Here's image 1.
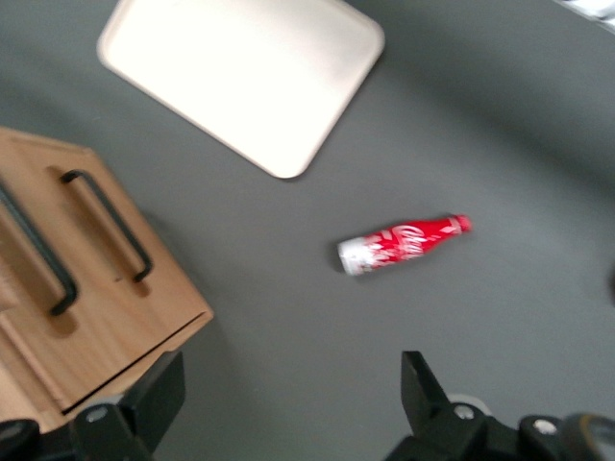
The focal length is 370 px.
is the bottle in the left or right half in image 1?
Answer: right
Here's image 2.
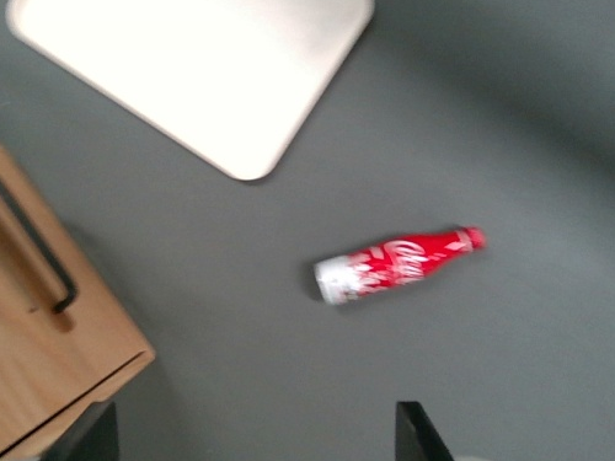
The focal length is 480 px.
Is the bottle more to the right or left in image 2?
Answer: right
